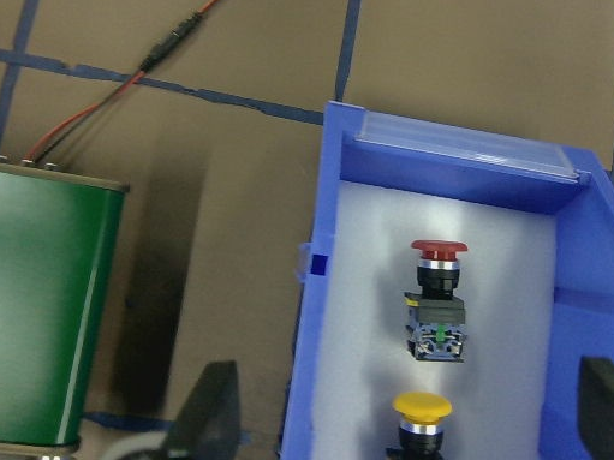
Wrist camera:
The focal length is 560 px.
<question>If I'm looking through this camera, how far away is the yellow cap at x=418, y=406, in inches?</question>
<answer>It's 14.4 in away.</answer>
